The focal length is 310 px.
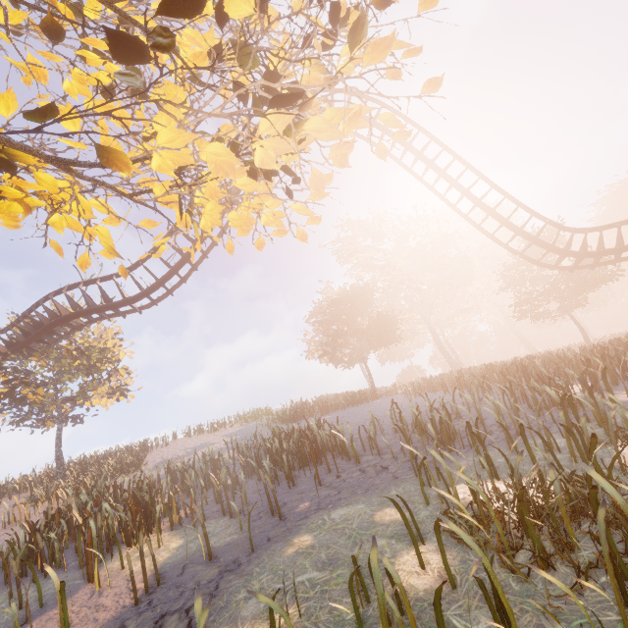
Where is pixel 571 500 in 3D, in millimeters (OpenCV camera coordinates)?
(3339, 2423, 4070)

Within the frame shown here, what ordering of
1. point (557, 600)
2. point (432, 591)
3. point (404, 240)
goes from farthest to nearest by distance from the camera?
point (404, 240)
point (432, 591)
point (557, 600)

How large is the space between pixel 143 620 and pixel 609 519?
249 inches

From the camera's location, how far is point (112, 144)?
22.9 ft

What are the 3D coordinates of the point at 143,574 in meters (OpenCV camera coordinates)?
(-2.81, 4.31, 5.19)

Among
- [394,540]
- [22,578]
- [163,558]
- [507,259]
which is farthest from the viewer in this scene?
[507,259]

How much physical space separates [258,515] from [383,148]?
8.12 metres

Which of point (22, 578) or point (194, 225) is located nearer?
point (194, 225)

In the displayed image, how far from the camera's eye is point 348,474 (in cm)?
812

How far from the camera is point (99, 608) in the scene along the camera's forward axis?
16.8ft

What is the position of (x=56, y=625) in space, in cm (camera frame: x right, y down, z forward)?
(-408, 494, 498)

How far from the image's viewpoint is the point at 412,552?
13.9 ft

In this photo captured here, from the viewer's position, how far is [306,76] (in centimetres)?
494

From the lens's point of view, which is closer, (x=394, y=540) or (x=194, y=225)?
(x=394, y=540)

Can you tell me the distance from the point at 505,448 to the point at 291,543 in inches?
192

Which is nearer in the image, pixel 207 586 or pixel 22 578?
pixel 207 586

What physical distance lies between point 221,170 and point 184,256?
12.6m

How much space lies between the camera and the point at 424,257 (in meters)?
35.5

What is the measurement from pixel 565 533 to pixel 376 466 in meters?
4.95

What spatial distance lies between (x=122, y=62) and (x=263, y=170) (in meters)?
2.30

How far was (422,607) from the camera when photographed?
3.30 m

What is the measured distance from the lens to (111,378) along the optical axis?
21.2m

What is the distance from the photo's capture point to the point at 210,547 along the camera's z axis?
5719mm
